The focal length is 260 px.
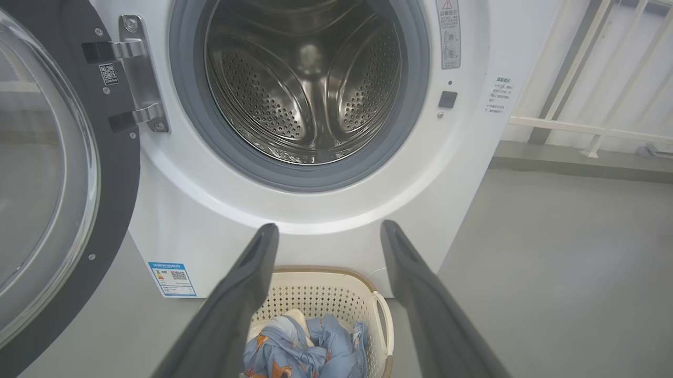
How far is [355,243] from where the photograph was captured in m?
0.478

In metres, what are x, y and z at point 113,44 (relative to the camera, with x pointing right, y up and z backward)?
(-0.227, 0.142, -0.258)

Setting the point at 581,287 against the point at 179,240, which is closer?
the point at 179,240

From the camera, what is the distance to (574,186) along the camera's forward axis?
3.712 feet

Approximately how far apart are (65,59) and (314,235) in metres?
0.374

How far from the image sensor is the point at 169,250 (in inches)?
18.02

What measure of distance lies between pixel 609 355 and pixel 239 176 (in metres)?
0.835

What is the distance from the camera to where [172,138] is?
1.169 feet

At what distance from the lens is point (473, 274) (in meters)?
0.683

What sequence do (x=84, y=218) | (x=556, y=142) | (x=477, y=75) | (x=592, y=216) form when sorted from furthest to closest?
(x=556, y=142) > (x=592, y=216) > (x=477, y=75) > (x=84, y=218)

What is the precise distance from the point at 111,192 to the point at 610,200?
1.604m

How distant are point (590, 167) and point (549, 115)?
307mm

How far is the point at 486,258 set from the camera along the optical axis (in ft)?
2.405

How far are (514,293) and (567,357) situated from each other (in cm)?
15.8

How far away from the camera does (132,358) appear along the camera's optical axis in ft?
1.487

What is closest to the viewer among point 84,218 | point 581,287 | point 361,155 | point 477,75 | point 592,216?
point 84,218

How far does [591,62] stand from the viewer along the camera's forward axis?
1026 mm

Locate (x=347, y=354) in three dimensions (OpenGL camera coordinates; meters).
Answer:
(0.020, -0.274, -0.410)

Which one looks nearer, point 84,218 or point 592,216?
point 84,218

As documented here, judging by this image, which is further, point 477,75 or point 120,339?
point 120,339

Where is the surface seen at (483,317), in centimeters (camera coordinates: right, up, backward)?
(33.6, -30.5, -57.8)

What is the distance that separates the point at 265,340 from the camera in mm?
418

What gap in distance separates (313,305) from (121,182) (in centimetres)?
40.1
